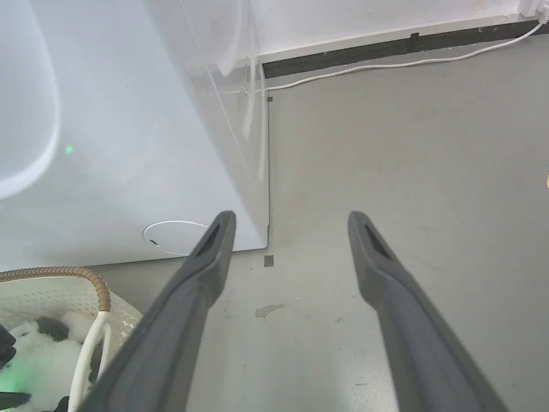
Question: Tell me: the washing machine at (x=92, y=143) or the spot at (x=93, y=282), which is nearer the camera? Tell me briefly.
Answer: The washing machine at (x=92, y=143) sits closer.

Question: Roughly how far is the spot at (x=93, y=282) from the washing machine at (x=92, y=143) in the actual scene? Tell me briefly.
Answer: roughly 16.8 cm

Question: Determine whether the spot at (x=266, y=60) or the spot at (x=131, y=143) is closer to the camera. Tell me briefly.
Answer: The spot at (x=131, y=143), it seems.

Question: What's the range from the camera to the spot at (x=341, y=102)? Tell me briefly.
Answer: Roughly 66.1 cm.

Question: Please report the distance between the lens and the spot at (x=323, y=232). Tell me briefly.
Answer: It's roughly 49.0 cm from the lens.

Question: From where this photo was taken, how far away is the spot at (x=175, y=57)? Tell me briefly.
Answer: Looks like 19.7 cm.

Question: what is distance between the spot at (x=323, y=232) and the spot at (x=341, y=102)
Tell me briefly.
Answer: I'd say 34.6 cm.

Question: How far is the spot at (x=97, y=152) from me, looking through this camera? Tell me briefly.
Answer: 26.8 cm.

